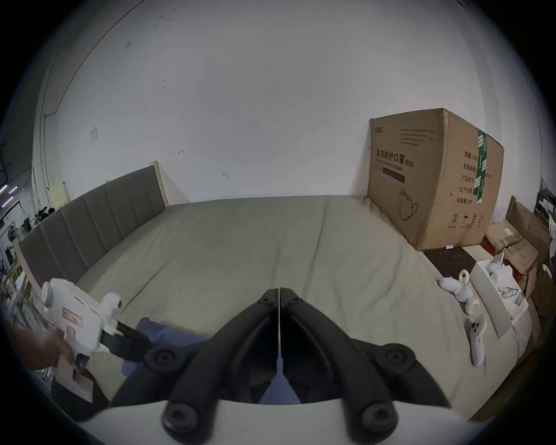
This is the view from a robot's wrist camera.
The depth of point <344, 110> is 0.760 m.
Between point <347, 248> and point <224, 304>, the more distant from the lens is point <347, 248>.
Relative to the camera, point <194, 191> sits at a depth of 1.101 m.
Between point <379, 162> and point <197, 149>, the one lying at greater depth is point <197, 149>.
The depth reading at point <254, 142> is 0.913 m.
